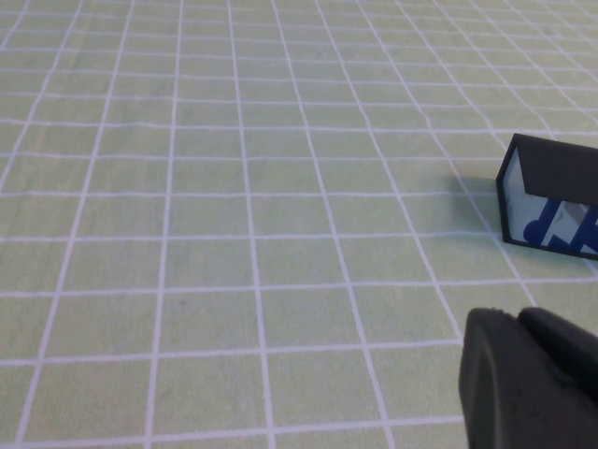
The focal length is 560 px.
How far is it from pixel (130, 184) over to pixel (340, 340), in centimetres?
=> Straight line: 17.1 cm.
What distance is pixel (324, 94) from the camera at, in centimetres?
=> It's roughly 47.6 cm from the lens.
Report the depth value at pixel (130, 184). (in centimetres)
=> It's about 35.6 cm away.
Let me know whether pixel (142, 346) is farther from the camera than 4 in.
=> yes
